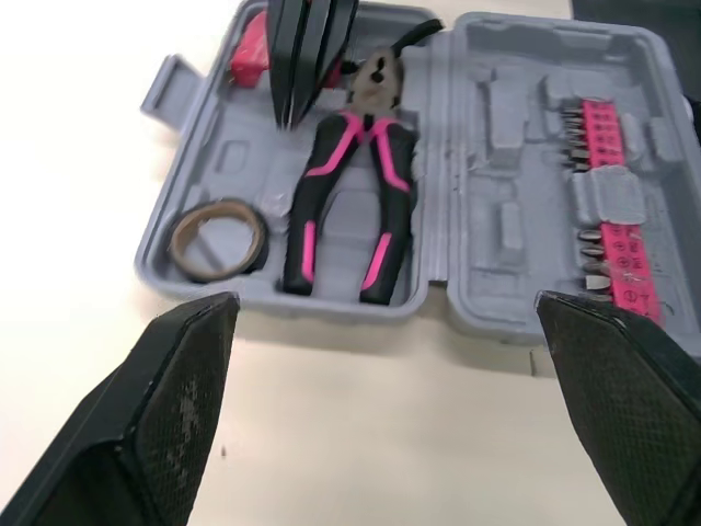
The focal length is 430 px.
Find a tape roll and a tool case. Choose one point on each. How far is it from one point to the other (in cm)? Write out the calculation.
Tape roll: pixel (227, 208), depth ≈ 19.5 cm
Tool case: pixel (490, 82), depth ≈ 23.5 cm
Gap in the image plane ≈ 15.1 cm
Depth gap = 23.5 - 19.5 = 4.0 cm
Straight-line distance = sqrt(gap in the image plane^2 + depth gap^2) = sqrt(15.1^2 + 4.0^2) = 15.6 cm
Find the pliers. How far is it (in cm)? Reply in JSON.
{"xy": [368, 117], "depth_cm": 22.0}
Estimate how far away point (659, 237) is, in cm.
20.1
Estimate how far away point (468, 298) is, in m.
0.166
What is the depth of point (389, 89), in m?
0.229
